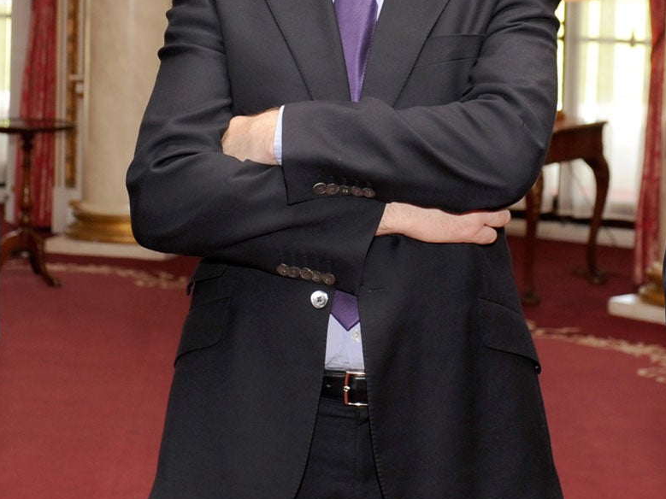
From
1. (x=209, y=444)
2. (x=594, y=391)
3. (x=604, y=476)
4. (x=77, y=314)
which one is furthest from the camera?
(x=77, y=314)

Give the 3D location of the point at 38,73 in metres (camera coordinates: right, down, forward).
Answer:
(-1.90, -1.14, 10.40)

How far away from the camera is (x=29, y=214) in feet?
27.9

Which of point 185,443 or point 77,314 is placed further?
point 77,314

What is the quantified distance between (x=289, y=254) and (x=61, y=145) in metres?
7.98

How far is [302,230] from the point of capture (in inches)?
81.8

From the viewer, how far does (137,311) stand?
7633 millimetres

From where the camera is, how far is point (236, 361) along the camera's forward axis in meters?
2.12

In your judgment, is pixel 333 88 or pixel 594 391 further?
pixel 594 391

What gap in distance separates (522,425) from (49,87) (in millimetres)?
8552

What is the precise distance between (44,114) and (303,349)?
337 inches

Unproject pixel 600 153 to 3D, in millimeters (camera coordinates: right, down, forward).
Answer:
(1395, -503, 8501)

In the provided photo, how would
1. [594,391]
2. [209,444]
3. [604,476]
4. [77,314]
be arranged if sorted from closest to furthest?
[209,444] < [604,476] < [594,391] < [77,314]

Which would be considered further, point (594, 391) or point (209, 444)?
point (594, 391)

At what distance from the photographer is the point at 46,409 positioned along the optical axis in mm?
5887

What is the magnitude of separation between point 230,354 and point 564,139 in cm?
617

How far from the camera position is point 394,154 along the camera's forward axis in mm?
2042

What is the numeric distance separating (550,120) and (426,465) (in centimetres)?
49

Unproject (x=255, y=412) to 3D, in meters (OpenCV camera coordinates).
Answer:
(-0.10, 0.21, 2.10)

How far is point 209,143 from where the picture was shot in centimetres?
214

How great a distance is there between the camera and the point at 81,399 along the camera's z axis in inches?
238

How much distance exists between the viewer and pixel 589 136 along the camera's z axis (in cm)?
838

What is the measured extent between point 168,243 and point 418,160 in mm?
345
